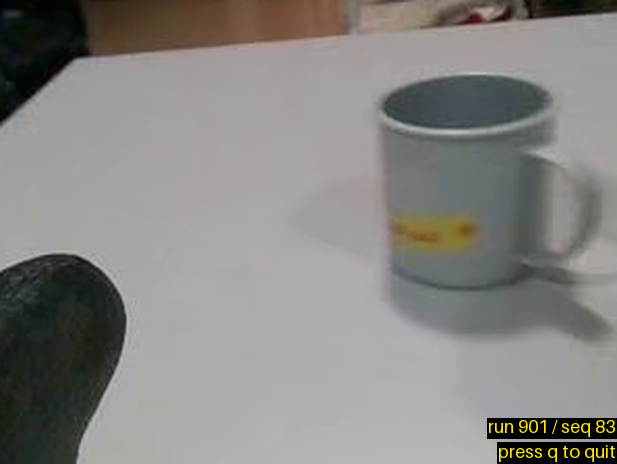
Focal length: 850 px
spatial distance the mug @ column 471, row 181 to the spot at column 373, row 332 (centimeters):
8
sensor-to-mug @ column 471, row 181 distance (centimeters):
35
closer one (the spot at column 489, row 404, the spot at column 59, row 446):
spot at column 59, row 446
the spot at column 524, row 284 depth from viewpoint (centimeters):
37
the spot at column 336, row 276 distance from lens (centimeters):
40
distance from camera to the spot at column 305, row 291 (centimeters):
40
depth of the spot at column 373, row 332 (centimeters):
36
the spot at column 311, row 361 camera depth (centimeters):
35
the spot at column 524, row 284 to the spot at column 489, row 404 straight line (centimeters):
8
